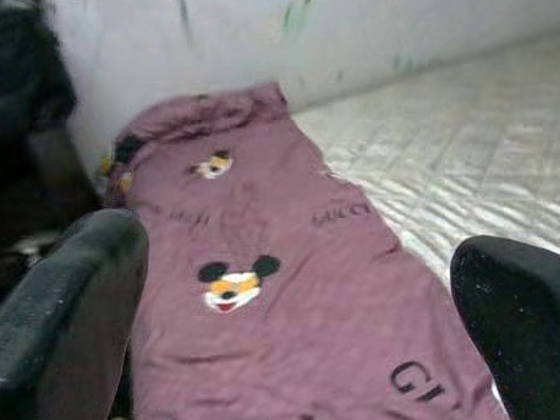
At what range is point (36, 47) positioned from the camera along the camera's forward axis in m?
0.93

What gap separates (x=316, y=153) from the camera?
111.5 cm

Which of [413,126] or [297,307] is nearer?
[297,307]

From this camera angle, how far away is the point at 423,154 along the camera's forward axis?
1.03 metres

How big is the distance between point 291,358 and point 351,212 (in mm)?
330

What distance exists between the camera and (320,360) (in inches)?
23.30

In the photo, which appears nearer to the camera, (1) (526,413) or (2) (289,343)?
(1) (526,413)

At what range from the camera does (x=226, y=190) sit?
40.52 inches

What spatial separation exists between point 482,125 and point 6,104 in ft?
3.16

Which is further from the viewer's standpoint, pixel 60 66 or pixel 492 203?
pixel 60 66

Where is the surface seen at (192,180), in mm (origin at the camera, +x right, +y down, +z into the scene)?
(-197, -65, 1110)

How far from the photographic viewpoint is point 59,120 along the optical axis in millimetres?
978

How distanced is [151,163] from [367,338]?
0.82m

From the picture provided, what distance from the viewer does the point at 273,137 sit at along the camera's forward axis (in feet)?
3.99

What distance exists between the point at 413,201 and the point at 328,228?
0.550 ft

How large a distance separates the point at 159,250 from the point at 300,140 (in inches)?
18.31

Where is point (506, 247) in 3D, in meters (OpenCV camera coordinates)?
(0.040, 0.007, 0.087)

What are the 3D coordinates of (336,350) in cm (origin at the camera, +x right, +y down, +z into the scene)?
(6.8, 17.1, 60.0)

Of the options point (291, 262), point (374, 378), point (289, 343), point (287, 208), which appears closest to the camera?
point (374, 378)

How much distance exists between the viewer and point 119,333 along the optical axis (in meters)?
0.09

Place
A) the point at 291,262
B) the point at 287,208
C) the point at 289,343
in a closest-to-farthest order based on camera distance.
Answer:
the point at 289,343
the point at 291,262
the point at 287,208

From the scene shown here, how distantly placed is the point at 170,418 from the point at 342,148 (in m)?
0.75

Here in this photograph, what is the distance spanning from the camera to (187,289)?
0.78 m
